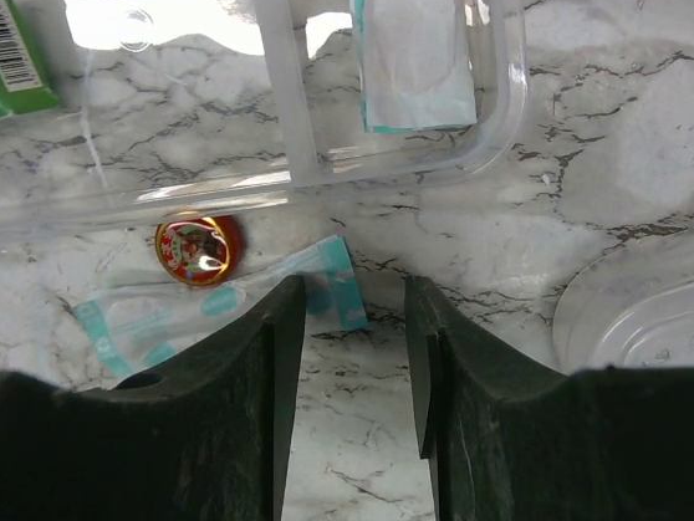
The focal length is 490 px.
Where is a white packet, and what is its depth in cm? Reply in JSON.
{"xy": [416, 61], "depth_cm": 13.2}
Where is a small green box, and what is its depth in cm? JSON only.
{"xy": [15, 86], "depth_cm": 12.8}
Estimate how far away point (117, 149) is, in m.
0.15
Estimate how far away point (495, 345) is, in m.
0.09
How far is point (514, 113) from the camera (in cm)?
13.8
